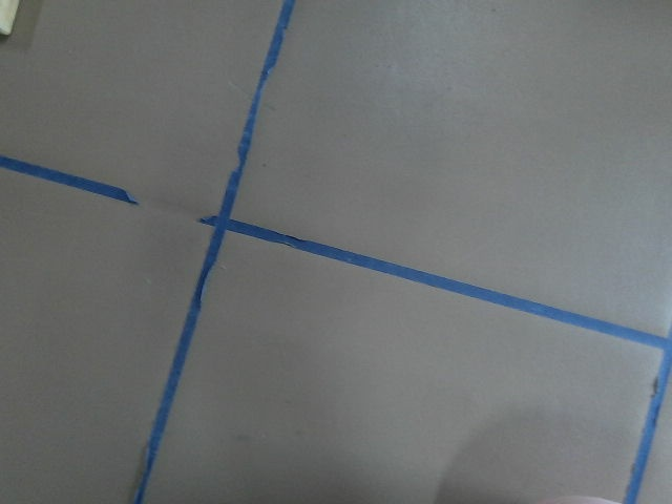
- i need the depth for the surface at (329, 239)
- 0.418 metres
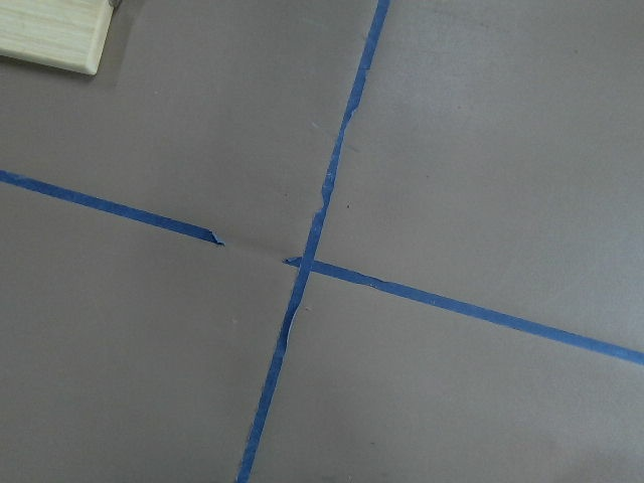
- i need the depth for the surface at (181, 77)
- 0.408 metres
